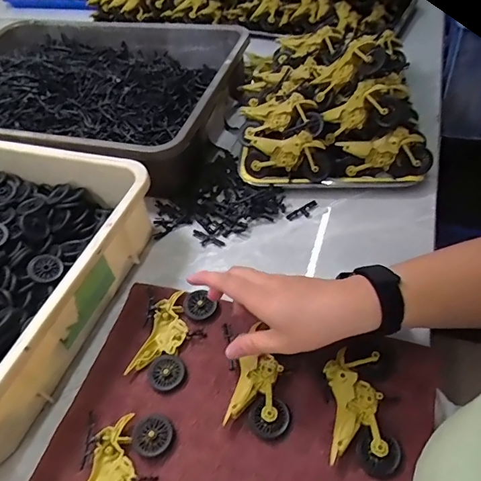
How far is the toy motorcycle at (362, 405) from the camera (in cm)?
40.0
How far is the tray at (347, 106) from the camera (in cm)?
65.7
